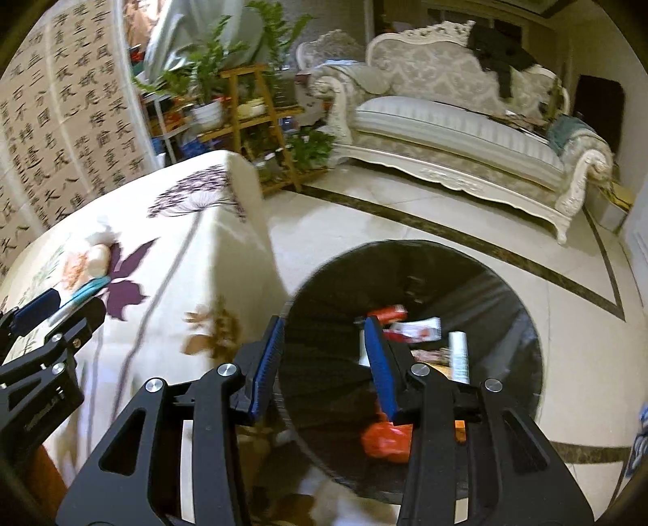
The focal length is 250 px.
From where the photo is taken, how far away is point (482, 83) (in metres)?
1.136

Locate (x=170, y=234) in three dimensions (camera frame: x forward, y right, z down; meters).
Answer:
(0.214, -0.154, -0.027)

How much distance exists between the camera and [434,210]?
4.037ft

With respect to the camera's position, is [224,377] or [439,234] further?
[439,234]

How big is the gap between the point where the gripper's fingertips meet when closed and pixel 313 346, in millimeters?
120

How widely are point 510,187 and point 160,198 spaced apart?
4.846 ft

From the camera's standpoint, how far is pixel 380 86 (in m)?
1.383

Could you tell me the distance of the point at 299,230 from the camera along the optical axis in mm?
1175

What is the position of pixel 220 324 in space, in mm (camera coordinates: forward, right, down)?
(161, -73, 44)

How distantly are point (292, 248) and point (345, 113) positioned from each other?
2.910 ft

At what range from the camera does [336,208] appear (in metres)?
1.278

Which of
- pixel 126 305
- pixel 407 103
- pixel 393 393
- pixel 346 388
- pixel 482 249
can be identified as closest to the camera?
pixel 393 393

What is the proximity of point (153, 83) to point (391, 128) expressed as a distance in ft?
4.169

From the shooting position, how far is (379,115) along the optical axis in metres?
1.179

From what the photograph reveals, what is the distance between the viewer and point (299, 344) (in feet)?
0.741

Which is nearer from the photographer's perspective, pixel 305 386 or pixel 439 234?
pixel 305 386

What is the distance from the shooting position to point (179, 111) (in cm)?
105.5

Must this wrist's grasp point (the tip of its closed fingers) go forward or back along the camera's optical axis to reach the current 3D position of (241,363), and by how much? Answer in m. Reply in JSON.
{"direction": "back", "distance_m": 0.047}

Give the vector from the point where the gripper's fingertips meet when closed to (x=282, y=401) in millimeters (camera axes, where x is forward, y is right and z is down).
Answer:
(43, -35, 73)

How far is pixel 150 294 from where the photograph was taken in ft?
0.535

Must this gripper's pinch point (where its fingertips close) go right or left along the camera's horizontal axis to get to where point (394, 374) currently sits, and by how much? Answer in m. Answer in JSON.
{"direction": "right", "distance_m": 0.022}

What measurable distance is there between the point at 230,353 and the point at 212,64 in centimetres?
124.4

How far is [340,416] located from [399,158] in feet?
4.626

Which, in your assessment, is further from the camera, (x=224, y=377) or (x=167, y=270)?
(x=167, y=270)

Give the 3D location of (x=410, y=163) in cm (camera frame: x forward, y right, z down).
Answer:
(130.1, 49.4, -56.3)

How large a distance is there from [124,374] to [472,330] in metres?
0.331

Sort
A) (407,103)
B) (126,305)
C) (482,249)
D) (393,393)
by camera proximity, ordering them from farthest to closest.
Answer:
(407,103), (482,249), (126,305), (393,393)
